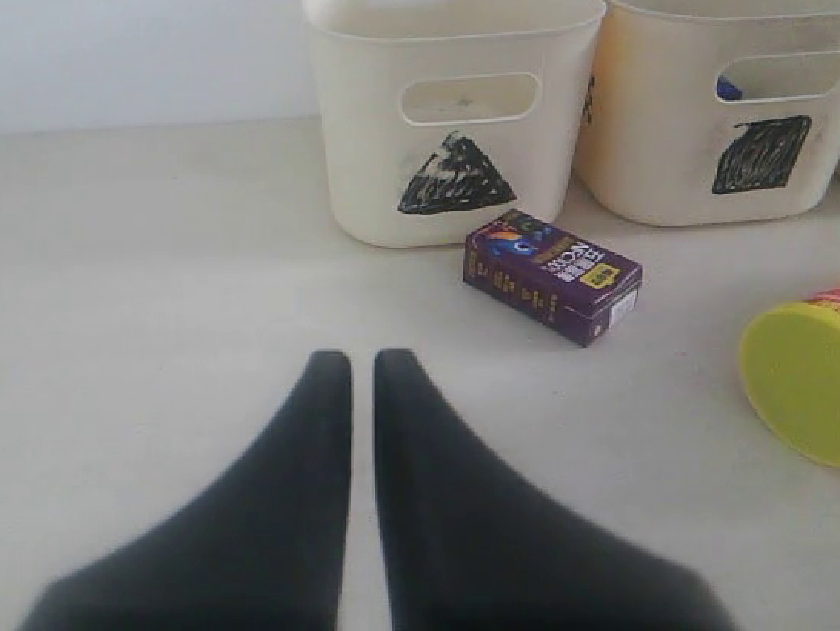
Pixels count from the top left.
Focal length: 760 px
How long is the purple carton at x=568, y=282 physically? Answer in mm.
94
